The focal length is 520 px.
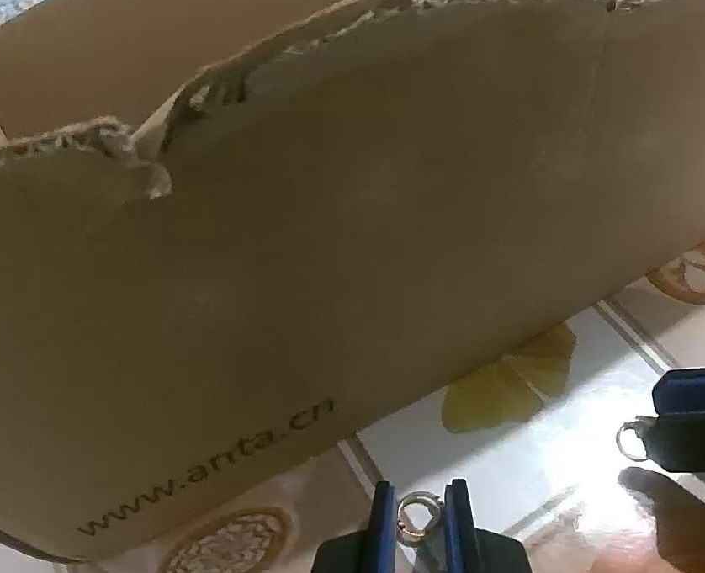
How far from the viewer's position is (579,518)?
11.3cm

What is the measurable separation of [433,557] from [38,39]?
0.913 ft

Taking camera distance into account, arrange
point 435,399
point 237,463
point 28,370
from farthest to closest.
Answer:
point 435,399
point 237,463
point 28,370

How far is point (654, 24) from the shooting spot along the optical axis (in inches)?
3.23

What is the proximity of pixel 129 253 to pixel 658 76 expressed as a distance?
110 millimetres

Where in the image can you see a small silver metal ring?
(415, 512)

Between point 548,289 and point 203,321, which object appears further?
point 548,289

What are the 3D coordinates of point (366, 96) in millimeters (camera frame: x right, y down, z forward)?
(1, -27, 71)

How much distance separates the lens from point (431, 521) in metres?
0.120

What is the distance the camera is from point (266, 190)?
0.246 ft

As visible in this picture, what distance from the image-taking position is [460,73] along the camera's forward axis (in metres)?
0.075

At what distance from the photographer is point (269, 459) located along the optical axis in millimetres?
129

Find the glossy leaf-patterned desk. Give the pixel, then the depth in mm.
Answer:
(544, 442), 131 mm

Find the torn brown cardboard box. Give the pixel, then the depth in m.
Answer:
(283, 239), 0.083 m

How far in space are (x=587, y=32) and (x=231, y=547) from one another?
14.4 cm

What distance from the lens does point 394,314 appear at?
111 millimetres

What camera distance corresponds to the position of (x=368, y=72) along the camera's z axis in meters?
0.069

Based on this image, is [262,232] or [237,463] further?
[237,463]

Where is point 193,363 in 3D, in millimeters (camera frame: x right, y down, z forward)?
(-29, 13, 92)

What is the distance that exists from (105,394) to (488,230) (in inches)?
3.25
